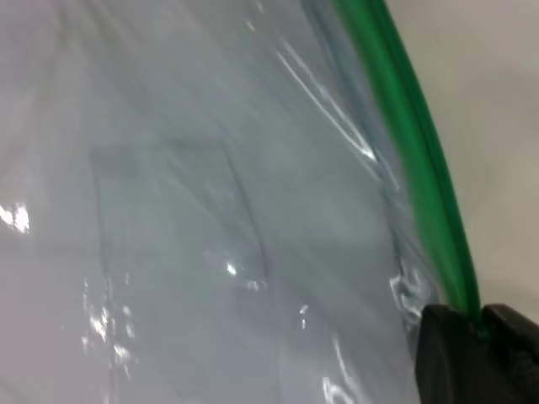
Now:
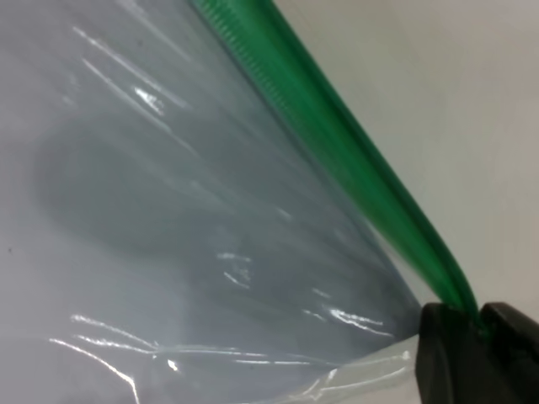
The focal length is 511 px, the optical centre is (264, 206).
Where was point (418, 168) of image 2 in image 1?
out of view
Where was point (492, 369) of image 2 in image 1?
on the gripper
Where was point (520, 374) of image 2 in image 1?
on the gripper
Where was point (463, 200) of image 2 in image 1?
out of view
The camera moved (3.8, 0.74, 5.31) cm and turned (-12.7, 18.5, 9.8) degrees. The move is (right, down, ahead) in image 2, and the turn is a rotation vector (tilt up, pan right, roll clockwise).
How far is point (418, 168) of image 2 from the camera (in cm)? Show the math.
Match in image 1: out of view, so can't triangulate
Estimated depth ≈ 16.9 cm
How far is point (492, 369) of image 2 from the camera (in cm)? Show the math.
Match in image 1: it moves with the camera, so can't triangulate
Estimated depth ≈ 9.7 cm
